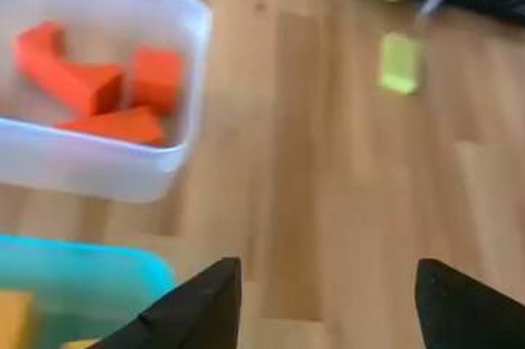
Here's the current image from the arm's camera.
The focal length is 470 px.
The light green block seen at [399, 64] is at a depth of 43 cm.
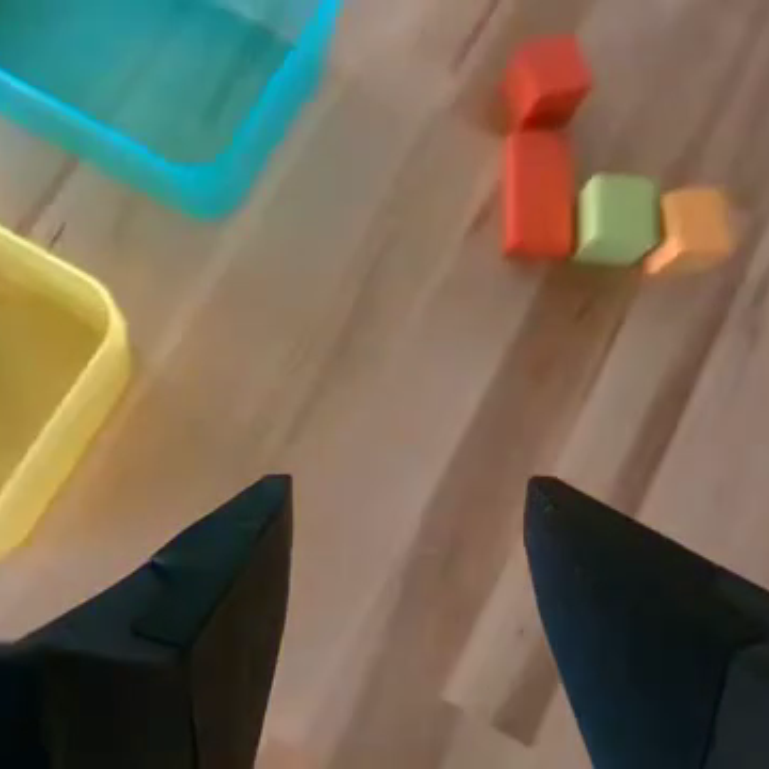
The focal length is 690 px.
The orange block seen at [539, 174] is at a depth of 33 cm.
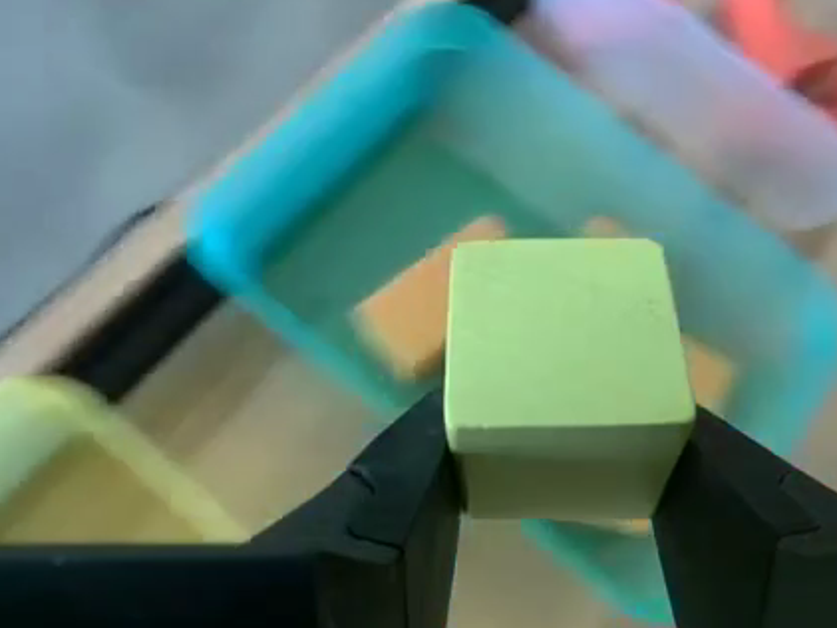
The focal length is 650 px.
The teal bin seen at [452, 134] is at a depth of 28 cm.
